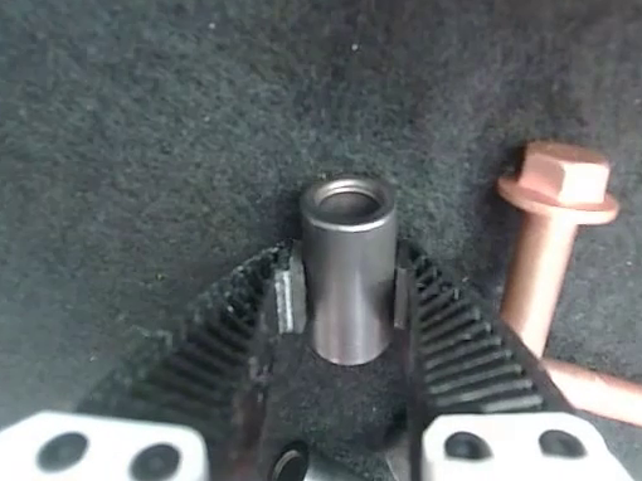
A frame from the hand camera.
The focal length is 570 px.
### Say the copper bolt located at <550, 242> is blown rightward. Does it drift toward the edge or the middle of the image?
the edge

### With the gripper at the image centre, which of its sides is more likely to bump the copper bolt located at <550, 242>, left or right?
right

